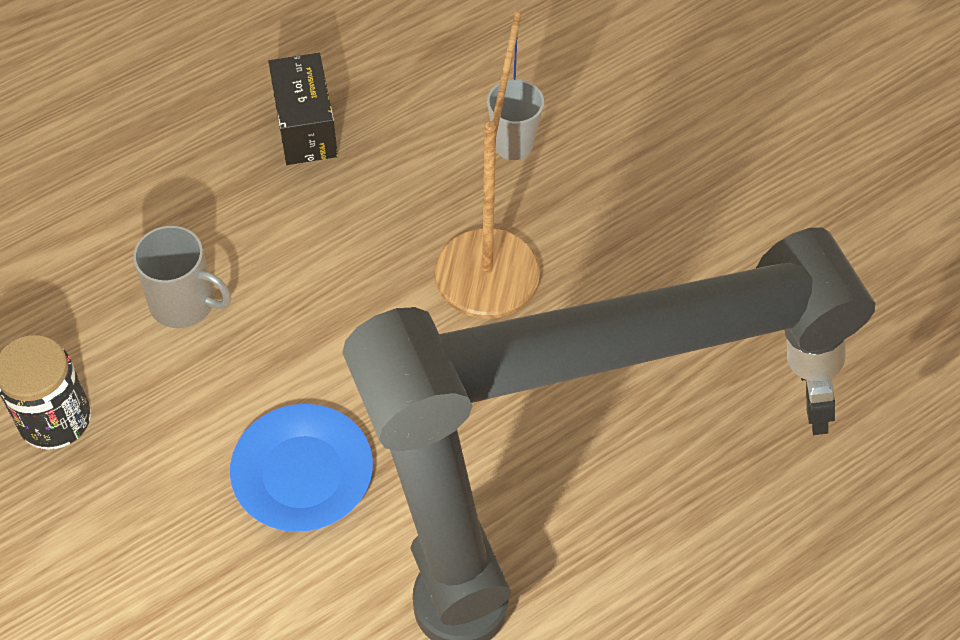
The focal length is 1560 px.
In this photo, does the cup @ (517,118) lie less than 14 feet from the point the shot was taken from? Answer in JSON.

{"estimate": true}

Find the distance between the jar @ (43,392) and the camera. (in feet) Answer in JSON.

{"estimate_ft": 5.7}

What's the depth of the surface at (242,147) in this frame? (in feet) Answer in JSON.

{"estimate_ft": 6.9}

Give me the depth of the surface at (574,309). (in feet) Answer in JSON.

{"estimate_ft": 4.4}

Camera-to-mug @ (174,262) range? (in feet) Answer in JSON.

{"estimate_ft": 6.4}

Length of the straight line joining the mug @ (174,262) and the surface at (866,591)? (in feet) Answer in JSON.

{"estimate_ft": 3.0}

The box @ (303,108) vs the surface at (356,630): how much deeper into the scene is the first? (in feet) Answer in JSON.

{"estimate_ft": 1.0}

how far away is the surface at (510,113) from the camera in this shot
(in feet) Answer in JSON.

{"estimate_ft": 6.4}

